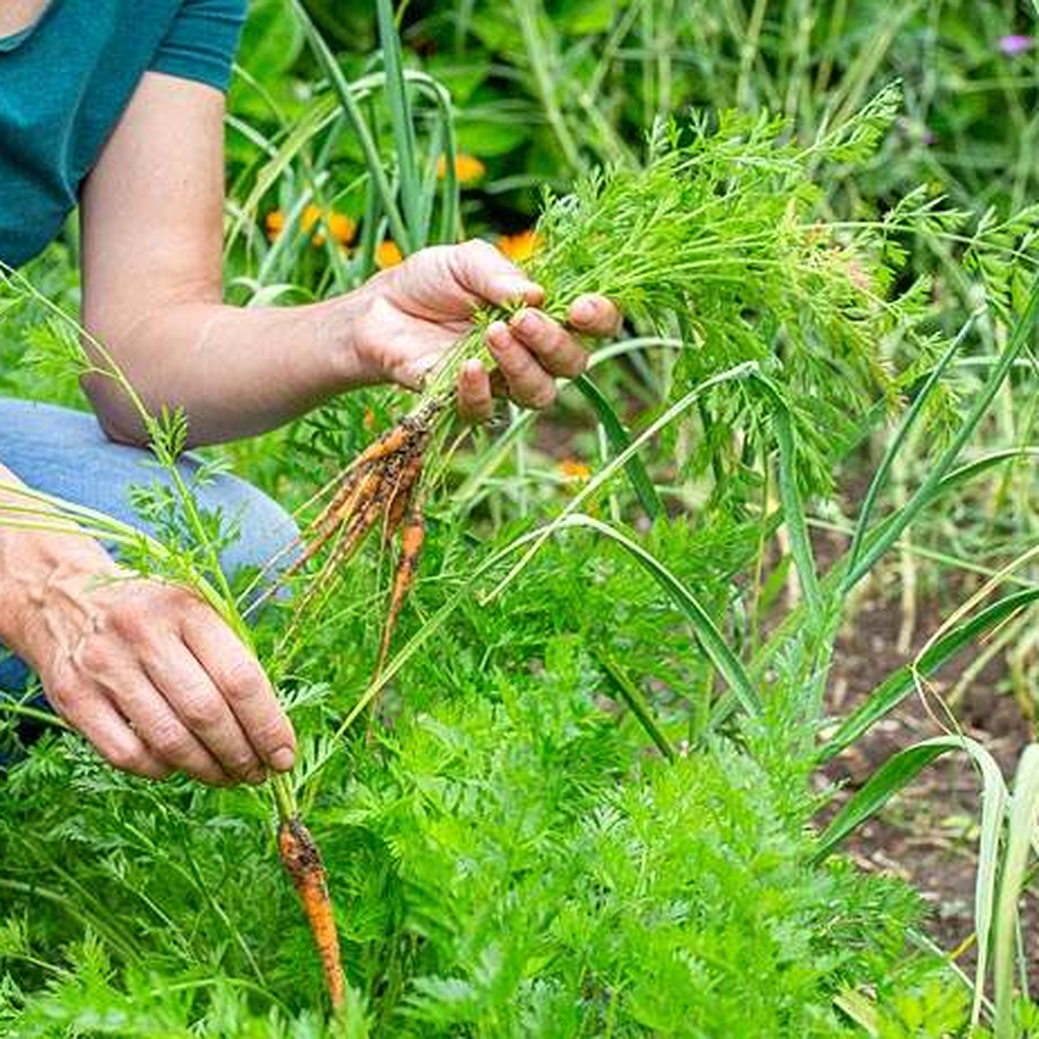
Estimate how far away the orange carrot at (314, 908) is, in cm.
201.3
